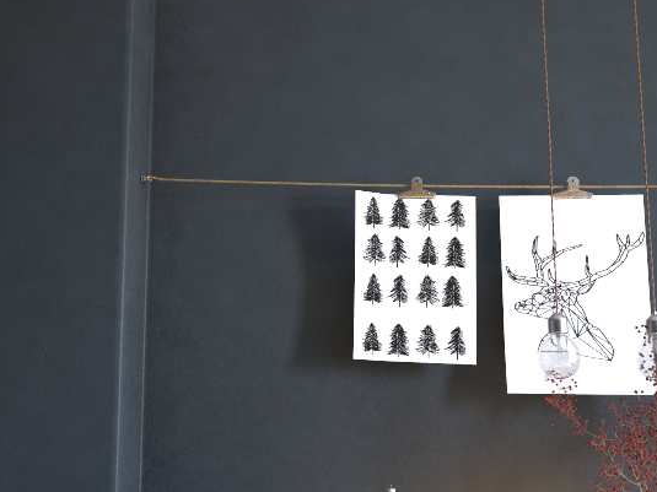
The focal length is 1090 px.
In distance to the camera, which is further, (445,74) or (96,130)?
(445,74)

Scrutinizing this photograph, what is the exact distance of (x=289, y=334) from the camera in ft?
12.0

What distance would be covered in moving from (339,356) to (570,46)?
133 centimetres

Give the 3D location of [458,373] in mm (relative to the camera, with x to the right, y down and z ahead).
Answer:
(425, 419, 3615)

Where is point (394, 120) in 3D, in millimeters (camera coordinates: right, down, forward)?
(228, -434, 3792)

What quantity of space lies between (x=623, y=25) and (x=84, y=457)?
2311 mm

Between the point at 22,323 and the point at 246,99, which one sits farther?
the point at 246,99

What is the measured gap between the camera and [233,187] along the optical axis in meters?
3.78

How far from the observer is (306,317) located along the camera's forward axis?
3.68 m

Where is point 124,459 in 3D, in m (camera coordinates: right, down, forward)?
(-0.64, 0.67, 3.40)

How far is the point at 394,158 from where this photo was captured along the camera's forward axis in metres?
3.77

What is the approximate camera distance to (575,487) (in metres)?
3.53

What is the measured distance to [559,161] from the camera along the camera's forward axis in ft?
12.2

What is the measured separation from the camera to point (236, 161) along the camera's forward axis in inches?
149

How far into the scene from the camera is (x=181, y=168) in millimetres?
3803

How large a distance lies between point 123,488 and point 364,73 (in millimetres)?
1632

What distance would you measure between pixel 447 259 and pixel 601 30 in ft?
3.23

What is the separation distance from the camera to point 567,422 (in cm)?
357

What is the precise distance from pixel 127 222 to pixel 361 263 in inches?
30.7

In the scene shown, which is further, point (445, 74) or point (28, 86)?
point (445, 74)

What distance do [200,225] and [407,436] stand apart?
100 centimetres
